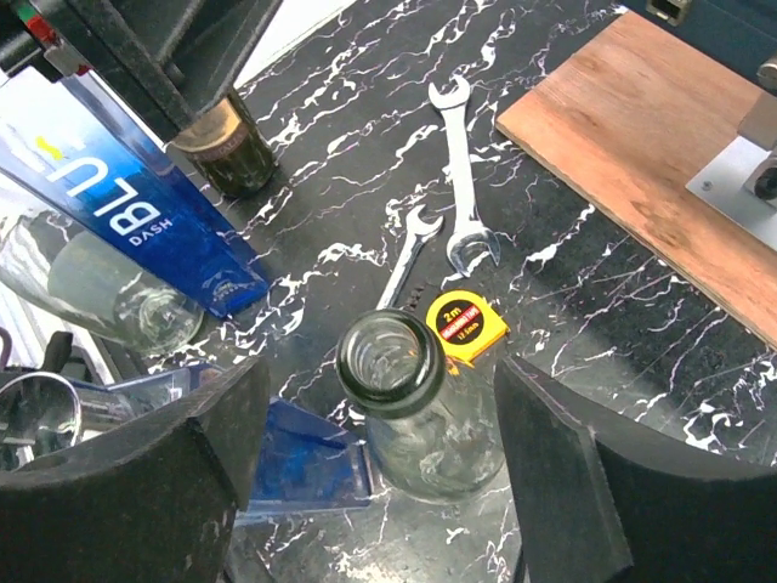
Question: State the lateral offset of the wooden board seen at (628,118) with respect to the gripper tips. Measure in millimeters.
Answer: It's 235 millimeters right.

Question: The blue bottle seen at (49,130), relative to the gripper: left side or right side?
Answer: Confirmed: left.

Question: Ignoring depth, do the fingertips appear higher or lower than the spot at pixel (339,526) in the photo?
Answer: In the photo, the fingertips appear higher than the spot at pixel (339,526).

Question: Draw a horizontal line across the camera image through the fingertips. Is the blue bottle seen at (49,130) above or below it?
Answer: The blue bottle seen at (49,130) appears above the fingertips in the camera image.

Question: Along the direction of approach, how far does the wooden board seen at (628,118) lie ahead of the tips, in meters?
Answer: It's 0.353 meters.

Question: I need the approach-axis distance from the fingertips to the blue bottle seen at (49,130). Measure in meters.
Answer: 0.157 meters in the pointing direction.

